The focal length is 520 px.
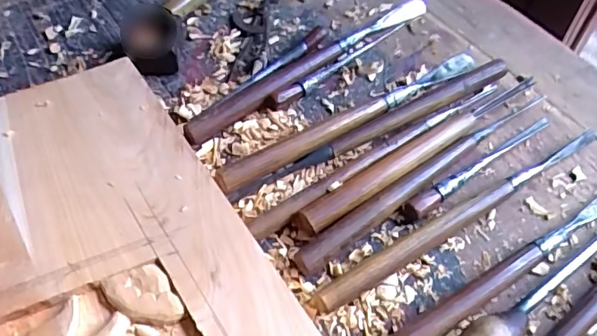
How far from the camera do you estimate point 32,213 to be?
12.17 inches

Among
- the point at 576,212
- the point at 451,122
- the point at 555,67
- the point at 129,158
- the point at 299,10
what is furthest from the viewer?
the point at 299,10

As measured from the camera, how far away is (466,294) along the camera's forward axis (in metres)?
0.319

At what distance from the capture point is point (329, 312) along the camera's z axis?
1.065ft

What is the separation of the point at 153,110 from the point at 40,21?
0.763 feet

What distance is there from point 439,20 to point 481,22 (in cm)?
3.8

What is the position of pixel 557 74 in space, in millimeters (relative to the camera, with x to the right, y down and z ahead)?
(224, -81, 452)

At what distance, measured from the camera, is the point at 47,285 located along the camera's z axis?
276 mm

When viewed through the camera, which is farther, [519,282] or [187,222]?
[519,282]

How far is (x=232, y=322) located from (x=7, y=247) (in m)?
0.134

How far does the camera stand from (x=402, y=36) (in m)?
0.480

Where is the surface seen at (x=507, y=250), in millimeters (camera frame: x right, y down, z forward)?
(141, 56, 352)

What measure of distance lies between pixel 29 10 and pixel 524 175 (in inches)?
18.59

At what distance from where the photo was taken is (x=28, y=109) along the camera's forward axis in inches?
13.83

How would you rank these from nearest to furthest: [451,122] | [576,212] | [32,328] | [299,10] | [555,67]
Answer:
[32,328] → [576,212] → [451,122] → [555,67] → [299,10]

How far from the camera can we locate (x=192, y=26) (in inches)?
19.68

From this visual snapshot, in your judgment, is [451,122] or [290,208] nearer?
[290,208]

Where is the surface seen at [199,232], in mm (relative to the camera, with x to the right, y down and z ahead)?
(-56, 37, 299)

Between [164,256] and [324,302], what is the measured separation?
0.101 meters

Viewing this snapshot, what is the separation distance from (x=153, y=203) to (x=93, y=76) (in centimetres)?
12.0

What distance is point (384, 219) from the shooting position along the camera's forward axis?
0.359m

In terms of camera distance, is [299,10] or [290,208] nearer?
[290,208]

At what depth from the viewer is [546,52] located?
47.1 cm
